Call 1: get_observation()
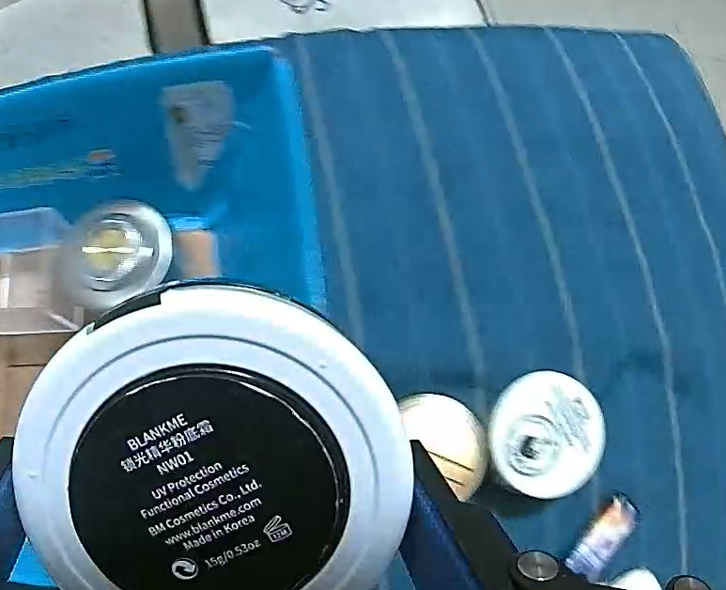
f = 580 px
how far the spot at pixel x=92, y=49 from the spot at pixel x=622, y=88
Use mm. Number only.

745

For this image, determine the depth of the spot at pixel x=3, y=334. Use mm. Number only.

327

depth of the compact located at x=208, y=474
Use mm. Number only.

79

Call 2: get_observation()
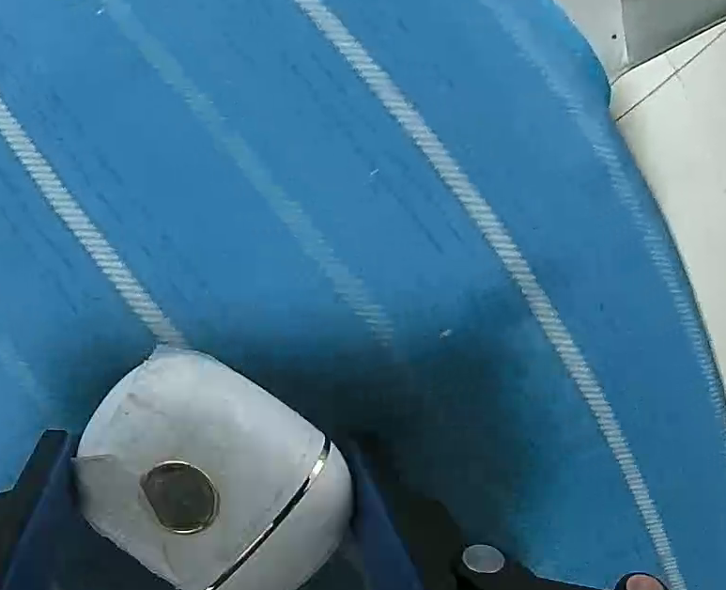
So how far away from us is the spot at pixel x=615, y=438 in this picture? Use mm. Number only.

135

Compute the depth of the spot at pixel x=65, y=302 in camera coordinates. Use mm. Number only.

109

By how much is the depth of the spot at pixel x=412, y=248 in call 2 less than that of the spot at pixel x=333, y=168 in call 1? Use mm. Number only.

250

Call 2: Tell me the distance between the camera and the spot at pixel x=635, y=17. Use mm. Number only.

420

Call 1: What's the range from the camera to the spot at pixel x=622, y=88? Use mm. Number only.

399

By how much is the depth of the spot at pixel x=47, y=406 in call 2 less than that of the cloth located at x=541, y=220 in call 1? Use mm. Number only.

255

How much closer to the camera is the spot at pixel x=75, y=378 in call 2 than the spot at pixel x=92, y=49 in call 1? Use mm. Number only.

654

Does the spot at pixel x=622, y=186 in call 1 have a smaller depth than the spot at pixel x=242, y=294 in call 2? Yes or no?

No.

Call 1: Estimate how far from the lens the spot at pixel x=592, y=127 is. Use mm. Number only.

388

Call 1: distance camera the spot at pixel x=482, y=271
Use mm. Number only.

353

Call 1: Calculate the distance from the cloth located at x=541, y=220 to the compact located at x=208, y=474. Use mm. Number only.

327

